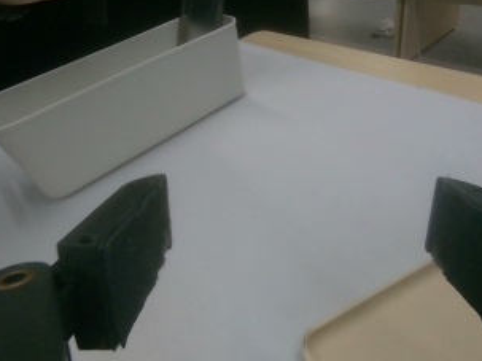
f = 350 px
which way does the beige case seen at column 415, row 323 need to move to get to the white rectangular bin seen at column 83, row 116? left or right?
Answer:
left
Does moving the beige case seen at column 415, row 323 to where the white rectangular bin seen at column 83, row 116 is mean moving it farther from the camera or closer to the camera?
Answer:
farther
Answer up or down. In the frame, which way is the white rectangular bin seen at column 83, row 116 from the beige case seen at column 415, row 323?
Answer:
up
